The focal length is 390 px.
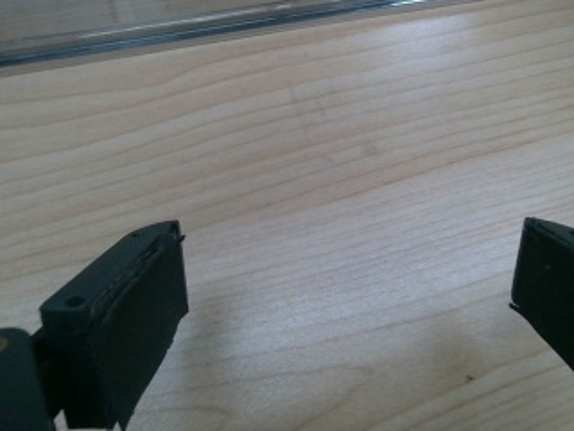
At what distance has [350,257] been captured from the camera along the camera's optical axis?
125mm

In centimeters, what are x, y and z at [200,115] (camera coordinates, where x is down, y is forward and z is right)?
(-3.8, 15.2, -3.3)

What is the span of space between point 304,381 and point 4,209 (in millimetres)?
114

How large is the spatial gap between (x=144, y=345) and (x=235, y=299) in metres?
0.045

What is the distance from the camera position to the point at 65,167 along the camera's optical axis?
14.2 centimetres

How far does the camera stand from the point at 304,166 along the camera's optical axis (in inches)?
5.55

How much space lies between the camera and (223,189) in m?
0.137

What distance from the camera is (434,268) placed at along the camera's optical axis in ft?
0.403

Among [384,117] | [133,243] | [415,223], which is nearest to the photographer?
[133,243]

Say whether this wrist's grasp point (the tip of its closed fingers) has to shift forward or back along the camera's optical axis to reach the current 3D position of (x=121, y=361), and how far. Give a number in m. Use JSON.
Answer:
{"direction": "back", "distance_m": 0.044}

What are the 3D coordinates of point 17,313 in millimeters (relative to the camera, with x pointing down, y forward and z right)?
(29, 120, -80)

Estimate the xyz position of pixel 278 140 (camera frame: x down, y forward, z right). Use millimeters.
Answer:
(-28, 146, -3)

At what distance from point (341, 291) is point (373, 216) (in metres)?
0.029

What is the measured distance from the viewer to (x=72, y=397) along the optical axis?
0.065 meters

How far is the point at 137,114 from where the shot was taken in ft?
0.500

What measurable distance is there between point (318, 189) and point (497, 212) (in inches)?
2.48

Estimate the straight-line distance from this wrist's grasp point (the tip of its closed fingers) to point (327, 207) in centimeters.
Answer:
2.3

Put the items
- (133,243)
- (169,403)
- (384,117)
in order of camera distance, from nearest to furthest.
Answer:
(133,243) < (169,403) < (384,117)

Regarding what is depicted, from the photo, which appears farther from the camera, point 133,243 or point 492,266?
point 492,266

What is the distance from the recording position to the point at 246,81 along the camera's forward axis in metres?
0.159

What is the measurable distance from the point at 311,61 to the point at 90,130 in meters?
0.091

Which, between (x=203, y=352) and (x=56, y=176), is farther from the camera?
(x=56, y=176)

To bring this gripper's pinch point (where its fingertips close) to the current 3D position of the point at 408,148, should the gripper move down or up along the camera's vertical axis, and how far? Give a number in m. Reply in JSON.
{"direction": "up", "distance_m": 0.033}

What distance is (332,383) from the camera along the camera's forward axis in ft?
0.357

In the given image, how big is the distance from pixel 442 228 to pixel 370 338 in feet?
0.147

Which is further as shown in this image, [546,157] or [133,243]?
[546,157]

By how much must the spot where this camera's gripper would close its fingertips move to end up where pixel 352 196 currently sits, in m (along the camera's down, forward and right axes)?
(-0.014, 0.022, 0.007)
